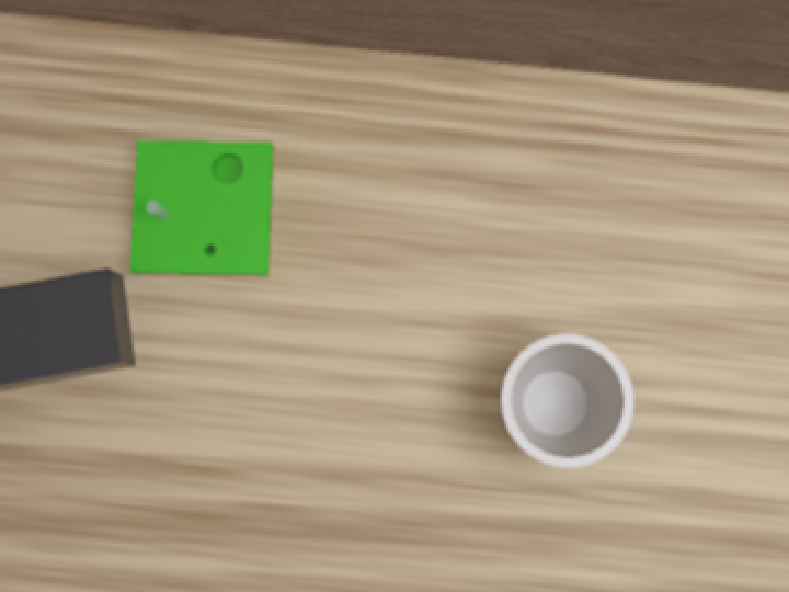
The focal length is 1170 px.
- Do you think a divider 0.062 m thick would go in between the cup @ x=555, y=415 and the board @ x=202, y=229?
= Yes.
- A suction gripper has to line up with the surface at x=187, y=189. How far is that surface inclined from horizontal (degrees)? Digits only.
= 0
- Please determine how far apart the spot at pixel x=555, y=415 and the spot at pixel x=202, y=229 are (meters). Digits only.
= 0.183
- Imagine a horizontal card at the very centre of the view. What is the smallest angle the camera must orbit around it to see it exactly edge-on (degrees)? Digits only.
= 83
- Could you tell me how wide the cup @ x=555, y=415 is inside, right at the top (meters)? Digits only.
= 0.046
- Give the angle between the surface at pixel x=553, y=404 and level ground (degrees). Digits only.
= 0
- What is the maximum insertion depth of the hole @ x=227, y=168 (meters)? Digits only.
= 0.008
